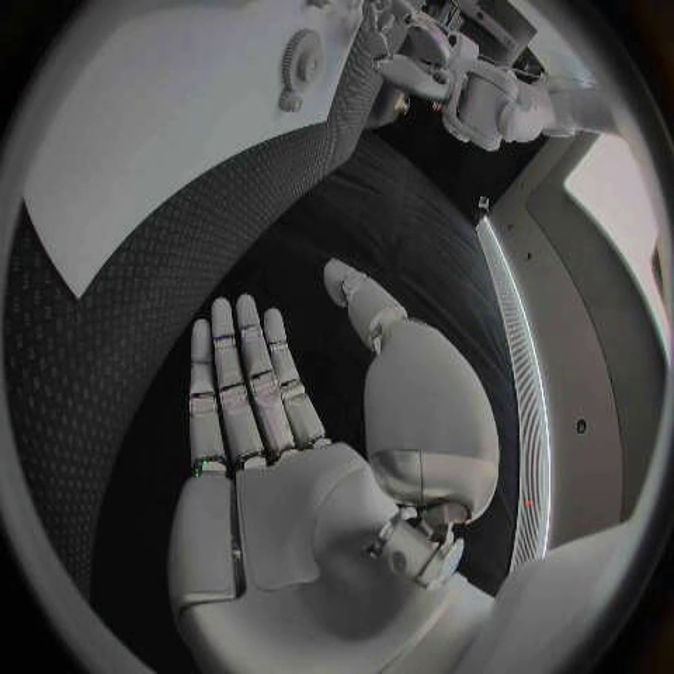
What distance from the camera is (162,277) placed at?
12.8 centimetres

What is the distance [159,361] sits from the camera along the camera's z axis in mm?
157
